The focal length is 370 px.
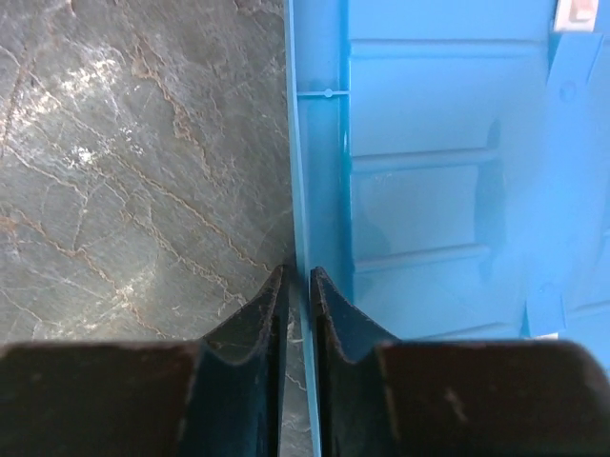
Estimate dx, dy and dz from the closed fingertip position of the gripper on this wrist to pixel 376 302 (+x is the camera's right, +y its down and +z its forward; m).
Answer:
(0.035, 0.015, 0.019)

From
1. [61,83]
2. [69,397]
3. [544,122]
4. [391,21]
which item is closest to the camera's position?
[69,397]

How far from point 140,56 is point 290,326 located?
118 millimetres

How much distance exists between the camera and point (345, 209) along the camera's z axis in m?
0.156

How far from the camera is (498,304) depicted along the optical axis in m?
0.183

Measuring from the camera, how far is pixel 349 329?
8.4 centimetres

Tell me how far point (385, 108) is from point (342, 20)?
36 mm

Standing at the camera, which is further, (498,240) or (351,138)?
(498,240)

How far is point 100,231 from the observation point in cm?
13.5

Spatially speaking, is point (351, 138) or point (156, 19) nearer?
point (156, 19)

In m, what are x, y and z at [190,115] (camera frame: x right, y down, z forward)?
(-0.041, -0.041, 0.133)

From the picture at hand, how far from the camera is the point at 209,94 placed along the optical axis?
13.3cm

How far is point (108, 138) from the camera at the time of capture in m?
0.129

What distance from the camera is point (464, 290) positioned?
178mm

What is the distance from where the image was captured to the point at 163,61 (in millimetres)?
127

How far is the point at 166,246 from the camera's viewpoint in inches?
5.57

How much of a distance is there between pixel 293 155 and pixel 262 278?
0.051 m

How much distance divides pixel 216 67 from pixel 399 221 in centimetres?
9.6

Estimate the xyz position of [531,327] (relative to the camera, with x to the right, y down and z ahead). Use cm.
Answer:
(11.7, 5.0, 19.0)

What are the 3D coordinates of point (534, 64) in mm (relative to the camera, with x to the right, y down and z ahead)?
(100, -72, 160)

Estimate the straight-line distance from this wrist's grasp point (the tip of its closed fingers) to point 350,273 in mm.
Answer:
26

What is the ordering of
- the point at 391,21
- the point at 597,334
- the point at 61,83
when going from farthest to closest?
the point at 597,334
the point at 391,21
the point at 61,83

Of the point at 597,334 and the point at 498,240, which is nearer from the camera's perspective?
the point at 498,240

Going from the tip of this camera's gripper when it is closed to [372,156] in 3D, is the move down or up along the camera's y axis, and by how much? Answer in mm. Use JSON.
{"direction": "up", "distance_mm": 48}

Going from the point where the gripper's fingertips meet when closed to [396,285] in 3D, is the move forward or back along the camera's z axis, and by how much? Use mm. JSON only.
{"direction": "forward", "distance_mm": 19}

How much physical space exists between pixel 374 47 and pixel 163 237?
10.9cm

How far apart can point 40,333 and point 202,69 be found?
4.49 inches
